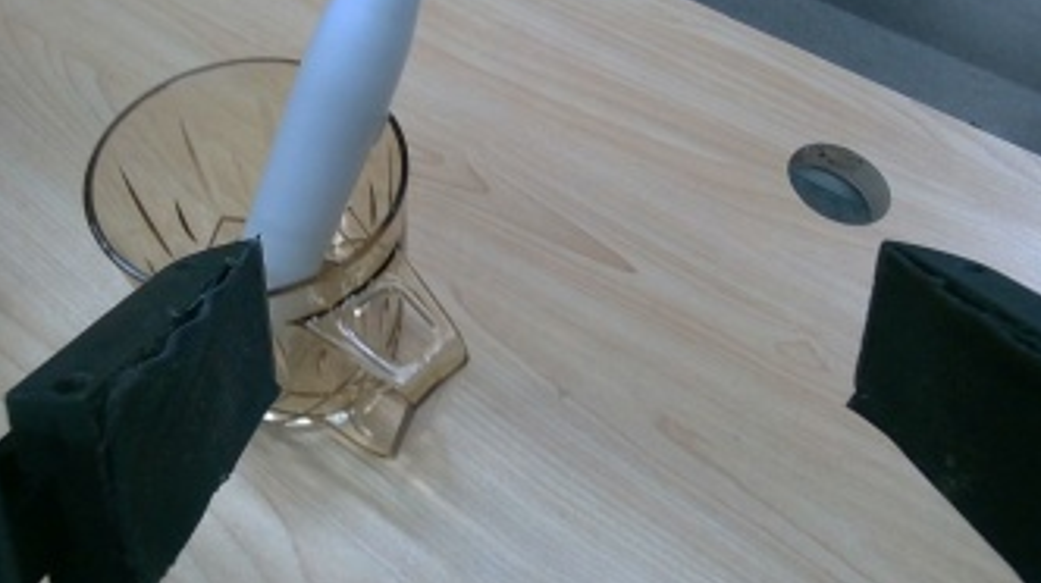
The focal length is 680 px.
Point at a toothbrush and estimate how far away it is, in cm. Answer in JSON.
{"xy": [352, 61], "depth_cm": 15.9}
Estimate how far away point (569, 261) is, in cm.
28.3
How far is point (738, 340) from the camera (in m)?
0.27
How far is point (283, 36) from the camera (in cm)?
33.9
